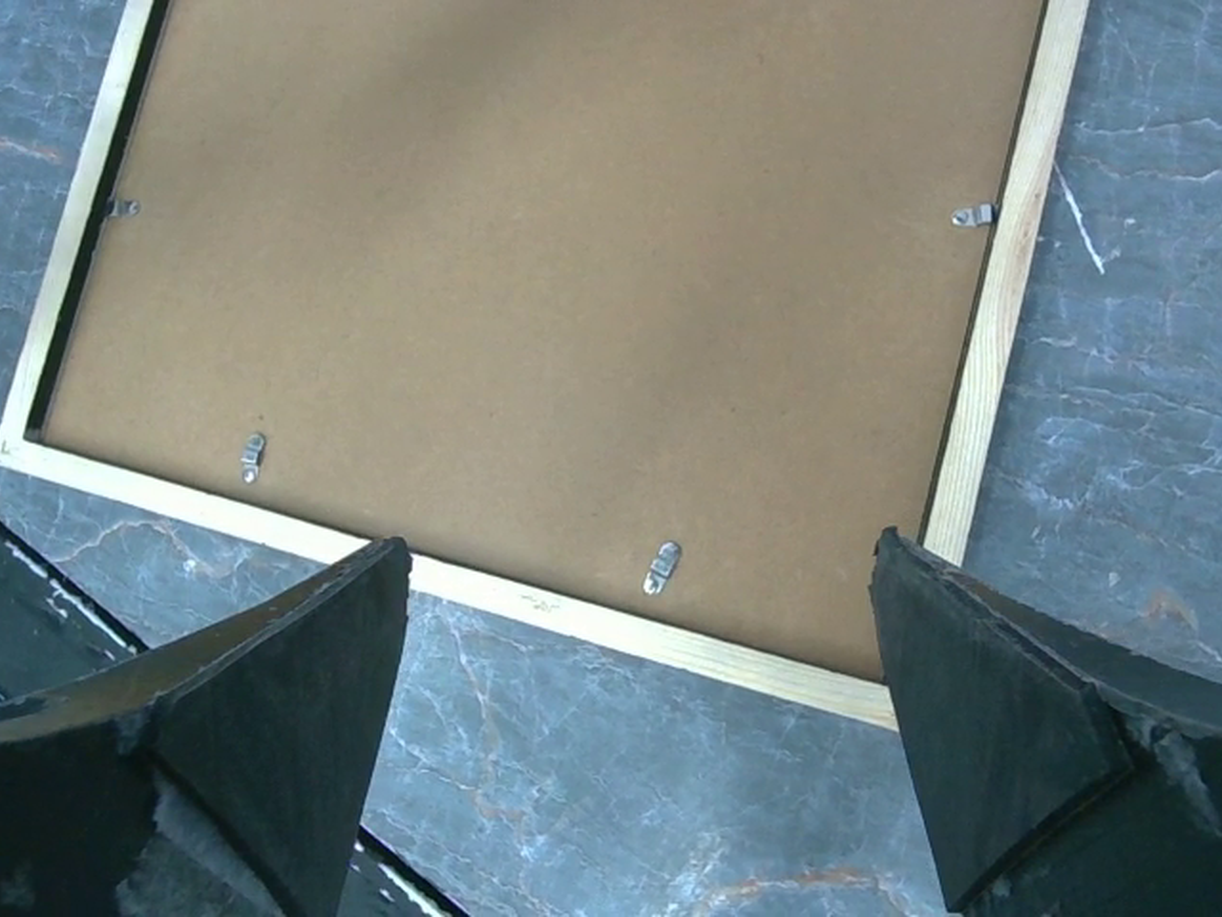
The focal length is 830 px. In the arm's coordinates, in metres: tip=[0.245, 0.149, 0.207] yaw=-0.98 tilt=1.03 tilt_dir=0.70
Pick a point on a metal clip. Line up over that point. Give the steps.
Metal clip: at (665, 562)
Going straight down, the gripper lands at: (724, 564)
Error right in the picture ≈ -0.025 m
Error up in the picture ≈ 0.001 m
Picture right, in the arm's axes = (cos(yaw), sin(yaw)) = (cos(-0.98), sin(-0.98)) = (0.557, -0.830)
Picture up, in the arm's axes = (-sin(yaw), cos(yaw)) = (0.830, 0.557)
Move = error right · picture right + error up · picture up = -0.025 · (0.557, -0.830) + 0.001 · (0.830, 0.557) = (-0.013, 0.021) m
Goal = tip + move = (0.245, 0.149) + (-0.013, 0.021) = (0.232, 0.170) m
Distance to move = √((-0.013)² + 0.021²) = 0.025 m
Lined up before moving (within 0.02 m)? 0.025 ≥ 0.02, so no
